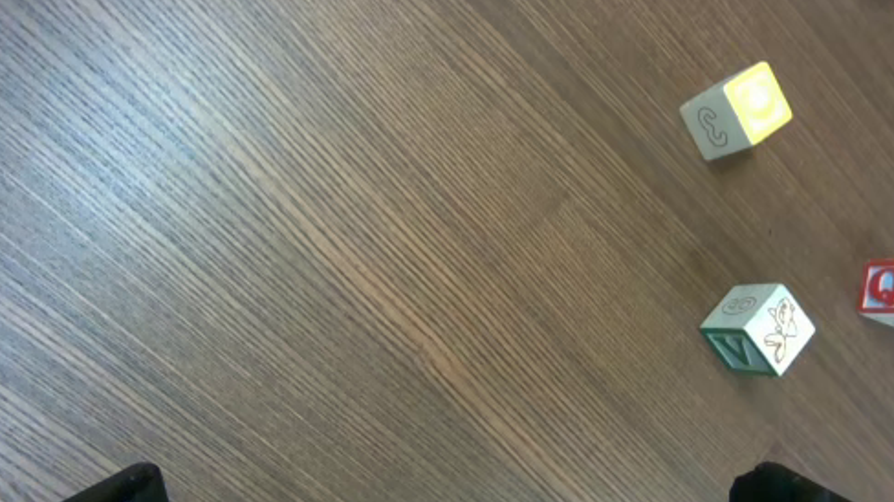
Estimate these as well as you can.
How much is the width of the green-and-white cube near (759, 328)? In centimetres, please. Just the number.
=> 4.3
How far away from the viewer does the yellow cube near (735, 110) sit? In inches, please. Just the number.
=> 10.3
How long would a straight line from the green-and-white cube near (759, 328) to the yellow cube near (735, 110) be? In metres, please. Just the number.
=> 0.097
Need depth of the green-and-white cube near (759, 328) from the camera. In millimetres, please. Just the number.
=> 258
